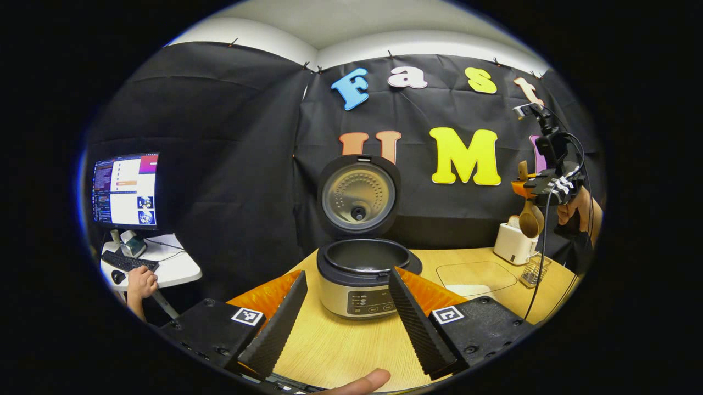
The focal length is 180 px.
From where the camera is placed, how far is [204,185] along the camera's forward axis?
1.924 feet

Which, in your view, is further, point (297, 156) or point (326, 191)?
point (297, 156)

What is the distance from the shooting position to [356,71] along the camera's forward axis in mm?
807

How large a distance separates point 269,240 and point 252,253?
12.6 centimetres

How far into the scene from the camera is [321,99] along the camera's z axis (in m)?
0.92

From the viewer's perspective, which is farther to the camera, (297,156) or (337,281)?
(297,156)

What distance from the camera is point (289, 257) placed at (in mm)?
905

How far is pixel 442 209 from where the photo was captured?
2.212ft

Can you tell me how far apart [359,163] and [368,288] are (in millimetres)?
301

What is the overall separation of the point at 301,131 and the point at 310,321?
3.289ft

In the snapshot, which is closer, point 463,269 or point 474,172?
point 463,269

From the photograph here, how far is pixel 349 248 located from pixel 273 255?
2.030 ft

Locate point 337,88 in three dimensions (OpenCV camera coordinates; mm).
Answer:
(-79, -783, 877)

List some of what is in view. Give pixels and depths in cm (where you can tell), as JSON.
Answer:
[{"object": "rice cooker", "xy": [356, 274], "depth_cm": 27.7}, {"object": "monitor", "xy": [126, 191]}, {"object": "white chopstick holder", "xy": [534, 274]}]

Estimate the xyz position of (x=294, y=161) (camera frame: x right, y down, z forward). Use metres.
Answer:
(-0.311, -0.243, 0.919)

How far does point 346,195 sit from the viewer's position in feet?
1.45

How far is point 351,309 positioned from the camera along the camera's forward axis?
258 mm

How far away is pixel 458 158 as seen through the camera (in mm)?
624
